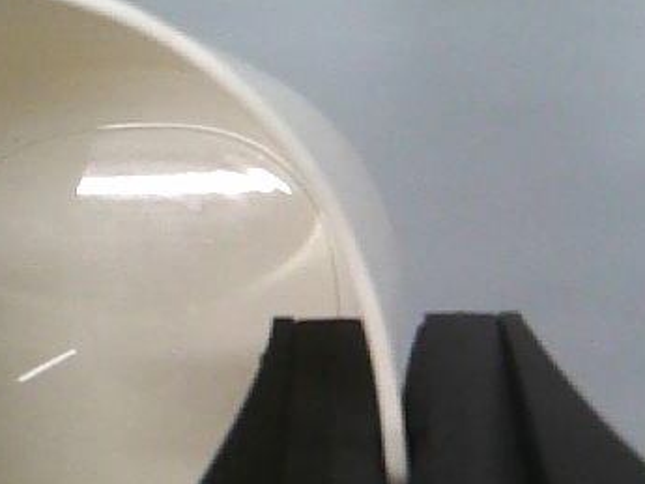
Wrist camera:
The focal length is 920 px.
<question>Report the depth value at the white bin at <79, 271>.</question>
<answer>The camera is 7.0 in from the white bin at <79, 271>.</answer>
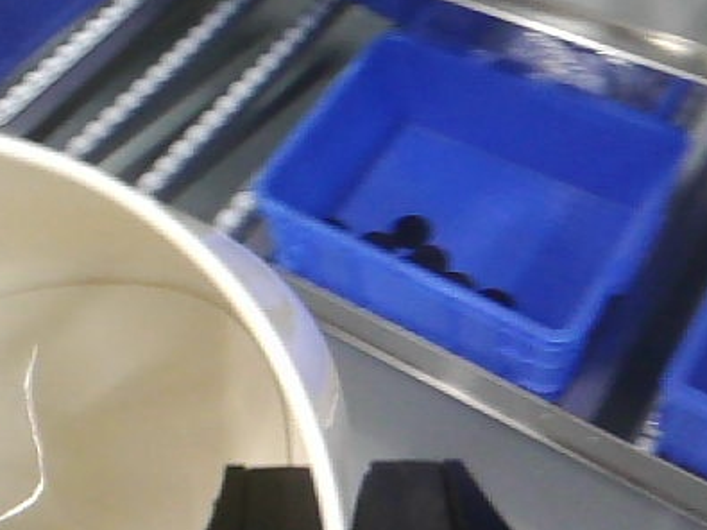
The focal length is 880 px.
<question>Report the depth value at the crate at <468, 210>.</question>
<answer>The camera is 46.8 in from the crate at <468, 210>.</answer>
